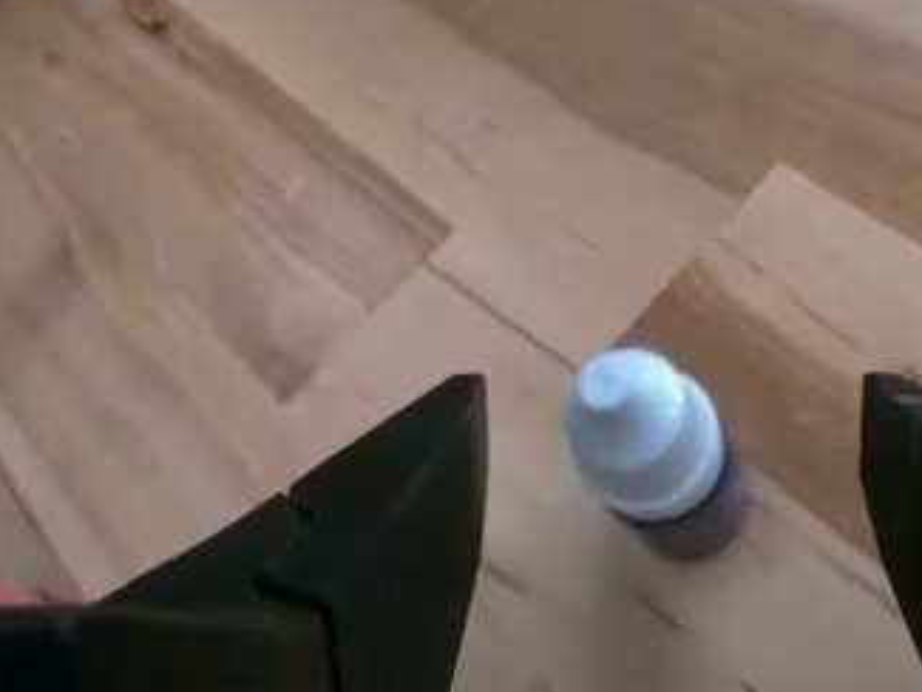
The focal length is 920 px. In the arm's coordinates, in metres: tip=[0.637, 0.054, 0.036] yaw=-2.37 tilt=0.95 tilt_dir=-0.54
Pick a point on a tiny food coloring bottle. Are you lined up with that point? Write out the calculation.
Tiny food coloring bottle: pixel (648, 446)
Where the gripper would land if lowered straight down: (684, 406)
Gap right in the image ≈ -0.002 m
Gap up in the image ≈ -0.008 m
Image right, in the arm's axes = (cos(yaw), sin(yaw)) = (cos(-2.37), sin(-2.37)) = (-0.717, -0.697)
Image up, in the arm's axes = (-sin(yaw), cos(yaw)) = (0.697, -0.717)
Move = gap right · image right + gap up · image up = -0.002 · (-0.717, -0.697) + (-0.008) · (0.697, -0.717) = (-0.004, 0.007) m
New position = tip + move = (0.637, 0.054) + (-0.004, 0.007) = (0.633, 0.061) m
Distance to move = √((-0.004)² + 0.007²) = 0.008 m
Lined up (within 0.02 m)? 0.008 < 0.02, so yes
